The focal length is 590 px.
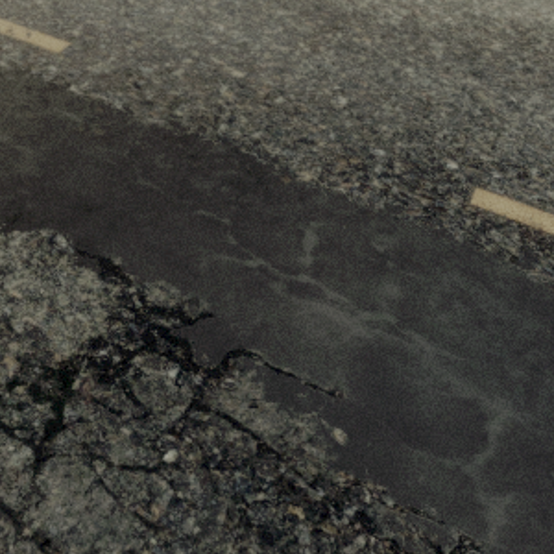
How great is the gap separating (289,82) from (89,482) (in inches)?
135

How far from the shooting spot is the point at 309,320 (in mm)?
3588

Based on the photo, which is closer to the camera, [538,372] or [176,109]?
[538,372]

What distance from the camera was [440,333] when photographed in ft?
12.0

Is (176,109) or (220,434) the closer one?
(220,434)

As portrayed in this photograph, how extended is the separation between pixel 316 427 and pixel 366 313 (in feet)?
2.54

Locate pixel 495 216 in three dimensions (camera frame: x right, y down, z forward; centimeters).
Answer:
(138, -42, 423)

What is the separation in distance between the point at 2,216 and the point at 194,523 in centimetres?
227

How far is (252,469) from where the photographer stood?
10.1 feet

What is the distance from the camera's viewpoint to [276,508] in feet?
9.88

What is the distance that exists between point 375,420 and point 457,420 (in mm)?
414

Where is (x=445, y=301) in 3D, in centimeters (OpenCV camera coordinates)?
(95, 12, 379)

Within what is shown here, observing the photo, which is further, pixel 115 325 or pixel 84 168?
pixel 84 168

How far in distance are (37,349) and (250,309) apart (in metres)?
1.26

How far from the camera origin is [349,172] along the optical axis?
14.1ft

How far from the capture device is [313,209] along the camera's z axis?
407 centimetres

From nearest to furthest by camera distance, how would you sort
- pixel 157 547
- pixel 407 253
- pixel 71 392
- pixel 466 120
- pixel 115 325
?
pixel 157 547 → pixel 71 392 → pixel 115 325 → pixel 407 253 → pixel 466 120

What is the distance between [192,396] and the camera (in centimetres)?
324

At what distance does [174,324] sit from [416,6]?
165 inches

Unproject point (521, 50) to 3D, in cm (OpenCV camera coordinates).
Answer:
(207, -200, 551)

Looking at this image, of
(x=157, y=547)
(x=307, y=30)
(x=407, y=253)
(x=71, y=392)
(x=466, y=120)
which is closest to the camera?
(x=157, y=547)

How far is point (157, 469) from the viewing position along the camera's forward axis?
3.01m

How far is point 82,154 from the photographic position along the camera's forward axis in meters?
4.10
